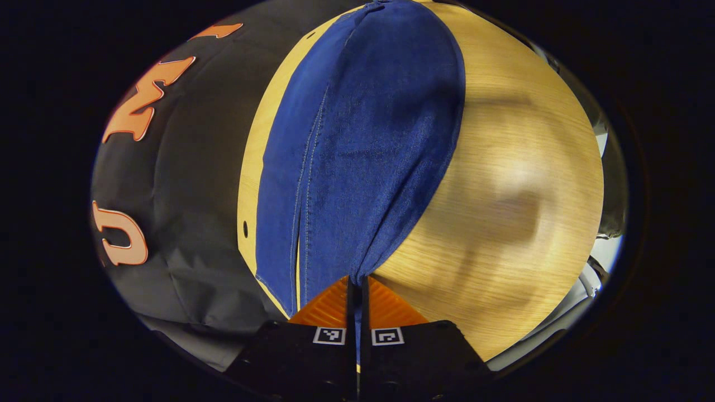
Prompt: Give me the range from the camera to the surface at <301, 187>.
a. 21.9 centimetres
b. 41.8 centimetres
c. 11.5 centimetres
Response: a.

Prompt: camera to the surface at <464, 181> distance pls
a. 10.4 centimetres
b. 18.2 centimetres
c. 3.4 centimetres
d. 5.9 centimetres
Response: a.

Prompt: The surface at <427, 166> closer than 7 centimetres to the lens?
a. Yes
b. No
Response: b.

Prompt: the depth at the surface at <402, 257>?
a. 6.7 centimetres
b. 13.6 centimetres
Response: b.

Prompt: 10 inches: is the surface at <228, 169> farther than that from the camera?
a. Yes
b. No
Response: a.

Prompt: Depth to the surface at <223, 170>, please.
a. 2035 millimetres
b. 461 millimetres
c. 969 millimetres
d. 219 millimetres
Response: b.

